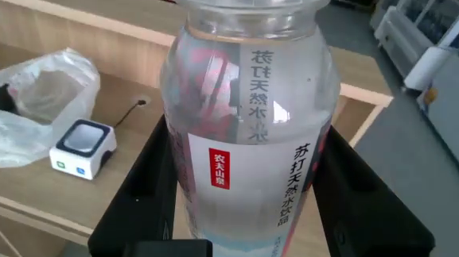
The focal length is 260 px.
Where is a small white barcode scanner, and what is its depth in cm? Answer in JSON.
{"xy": [80, 153], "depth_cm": 53.4}
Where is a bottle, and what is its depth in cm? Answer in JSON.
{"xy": [250, 82], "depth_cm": 7.0}
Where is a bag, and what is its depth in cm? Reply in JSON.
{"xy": [9, 140], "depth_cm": 51.7}
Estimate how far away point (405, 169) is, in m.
1.766
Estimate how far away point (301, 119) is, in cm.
7.6
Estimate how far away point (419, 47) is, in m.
2.387
